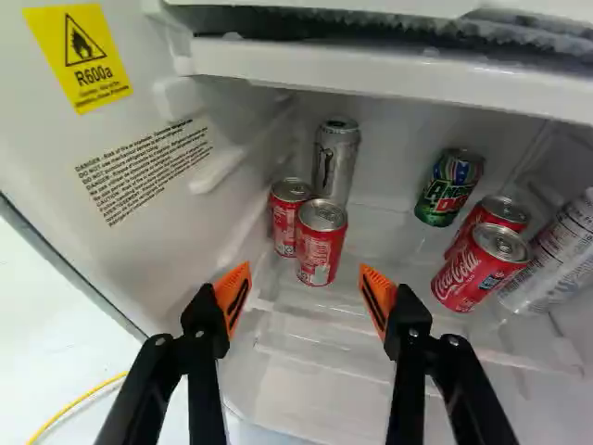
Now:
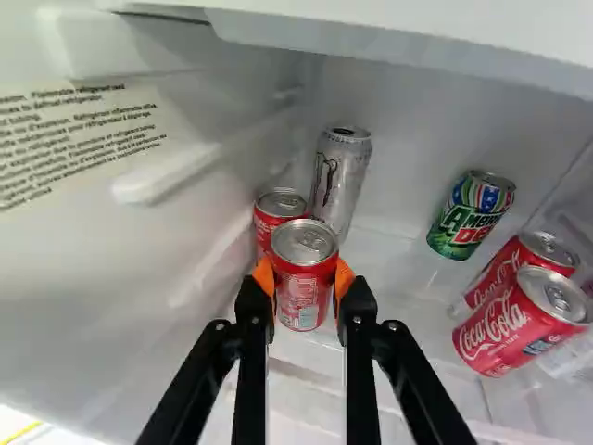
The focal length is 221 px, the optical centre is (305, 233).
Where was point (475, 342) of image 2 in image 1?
[446, 285]
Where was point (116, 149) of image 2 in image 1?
[190, 160]
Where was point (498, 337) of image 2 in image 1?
[461, 279]
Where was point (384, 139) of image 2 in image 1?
[372, 126]
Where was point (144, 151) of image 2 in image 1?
[203, 159]
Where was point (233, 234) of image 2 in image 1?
[254, 214]
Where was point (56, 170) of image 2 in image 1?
[165, 176]
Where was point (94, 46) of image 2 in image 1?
[179, 99]
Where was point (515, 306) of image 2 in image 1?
[470, 253]
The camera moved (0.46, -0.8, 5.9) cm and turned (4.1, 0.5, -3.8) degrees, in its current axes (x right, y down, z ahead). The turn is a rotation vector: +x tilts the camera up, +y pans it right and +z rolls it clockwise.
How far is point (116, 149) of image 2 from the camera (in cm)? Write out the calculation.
Match in image 1: (190, 160)
Lens distortion: small
Without the rotation = (190, 160) rotated by (-4.1, -0.5, 3.8) degrees = (195, 170)
Shift in x = 195 - 116 = 79 px
Pixels from centre = 195 - 305 = -110 px
Depth = (focal length × move right - pixels from centre × move ahead) / shift = (221 × 0.46 - (-110) × 5.9) / 79 = (101.66 - (-649)) / 79 = 750.66 / 79 = 9.5 cm
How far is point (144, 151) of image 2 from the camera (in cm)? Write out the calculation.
Match in image 1: (203, 159)
Lens distortion: small
Without the rotation = (203, 159) rotated by (-4.1, -0.5, 3.8) degrees = (207, 169)
Shift in x = 207 - 144 = 63 px
Pixels from centre = 207 - 305 = -98 px
Depth = (focal length × move right - pixels from centre × move ahead) / shift = (221 × 0.46 - (-98) × 5.9) / 63 = (101.66 - (-578.2)) / 63 = 679.86 / 63 = 10.8 cm
